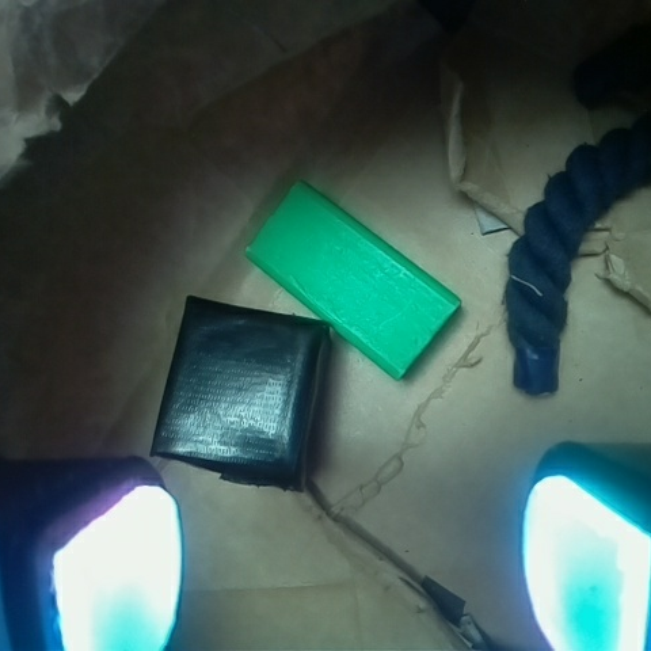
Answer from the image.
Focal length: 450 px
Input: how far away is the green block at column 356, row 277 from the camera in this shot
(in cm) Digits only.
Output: 13
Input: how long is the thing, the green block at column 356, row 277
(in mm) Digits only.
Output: 61
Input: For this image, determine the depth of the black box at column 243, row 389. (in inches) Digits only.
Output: 5
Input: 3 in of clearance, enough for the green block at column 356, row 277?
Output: Yes
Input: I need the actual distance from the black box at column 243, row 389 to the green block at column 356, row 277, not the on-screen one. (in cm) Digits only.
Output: 4
